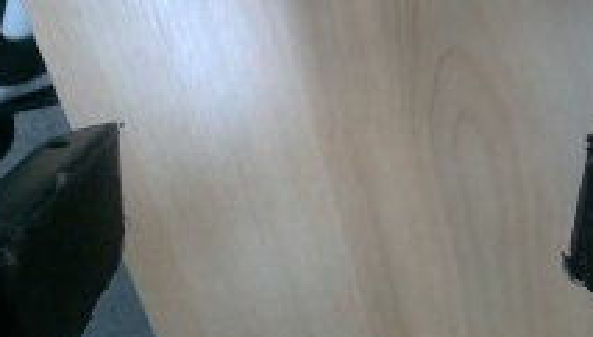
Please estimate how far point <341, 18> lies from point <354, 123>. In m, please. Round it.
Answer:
0.03
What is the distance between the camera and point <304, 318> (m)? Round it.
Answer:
0.22
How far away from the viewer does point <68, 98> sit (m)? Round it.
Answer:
0.20
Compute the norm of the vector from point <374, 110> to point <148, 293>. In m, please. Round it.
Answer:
0.11
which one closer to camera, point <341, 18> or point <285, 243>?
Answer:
point <341, 18>
